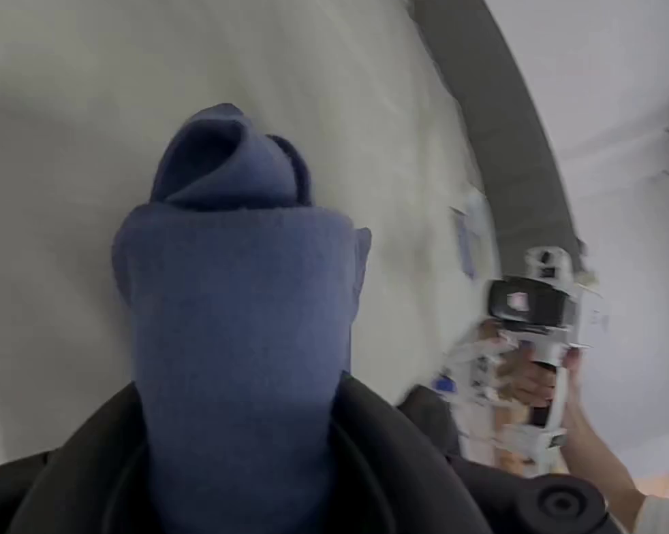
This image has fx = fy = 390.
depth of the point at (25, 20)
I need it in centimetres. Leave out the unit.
9.5
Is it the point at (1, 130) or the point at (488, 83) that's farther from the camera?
point at (488, 83)
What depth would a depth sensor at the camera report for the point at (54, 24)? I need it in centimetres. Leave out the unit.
10.7
